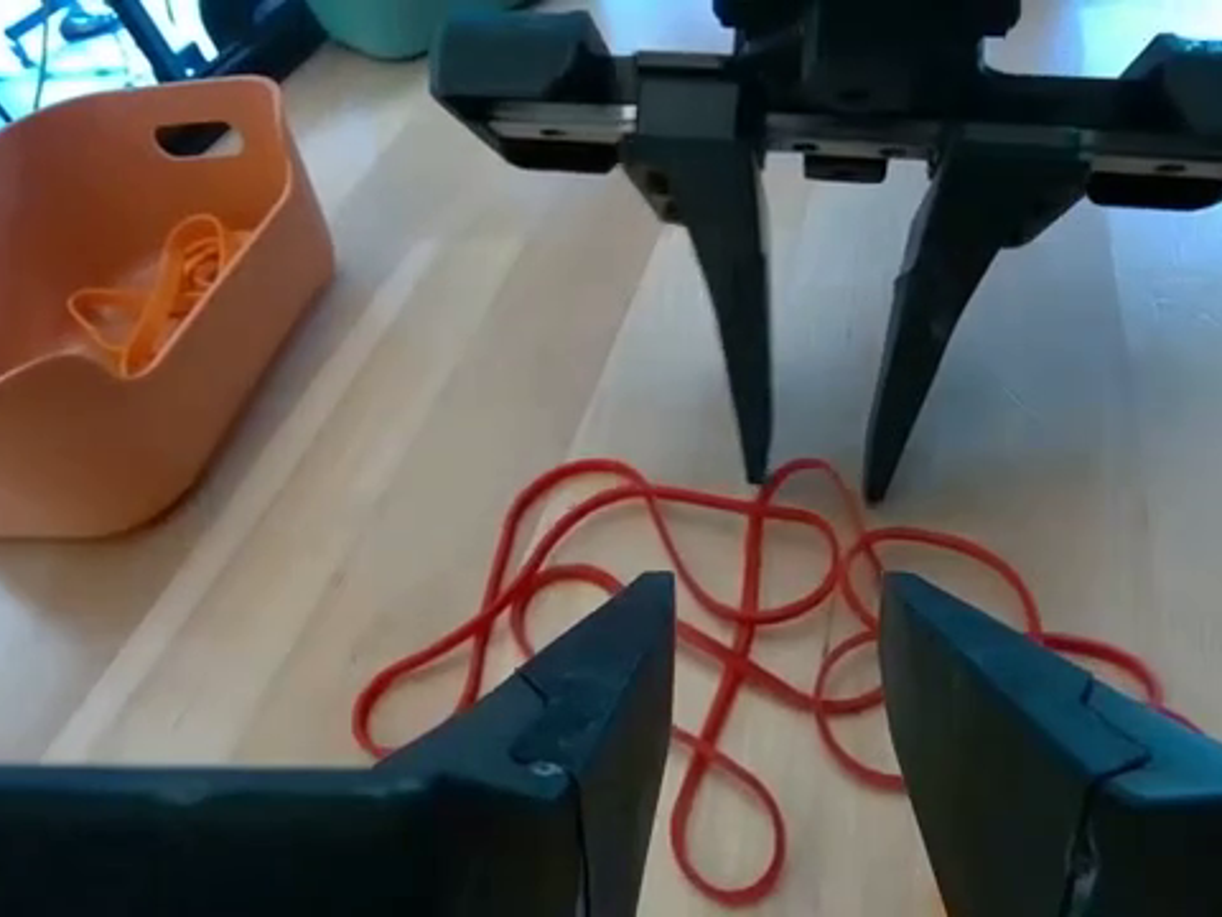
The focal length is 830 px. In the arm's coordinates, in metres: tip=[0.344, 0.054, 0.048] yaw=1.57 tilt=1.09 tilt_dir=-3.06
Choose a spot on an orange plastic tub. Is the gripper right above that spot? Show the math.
Orange plastic tub: pixel (44, 447)
Spot straight below the gripper: (811, 782)
Offset right in the image ~ -0.167 m
Offset up in the image ~ 0.070 m
Image right, in the arm's axes = (cos(yaw), sin(yaw)) = (cos(1.57), sin(1.57)) = (0.001, 1.000)
Image up, in the arm's axes = (-sin(yaw), cos(yaw)) = (-1.000, 0.001)
Move = offset right * image right + offset up * image up = -0.167 * (0.001, 1.000) + 0.070 * (-1.000, 0.001) = (-0.070, -0.167) m
Goal = tip + move = (0.344, 0.054) + (-0.070, -0.167) = (0.274, -0.113) m
Length of the move = sqrt((-0.070)**2 + (-0.167)**2) = 0.181 m
Lined up (within 0.02 m)? 0.181 >= 0.02, so no
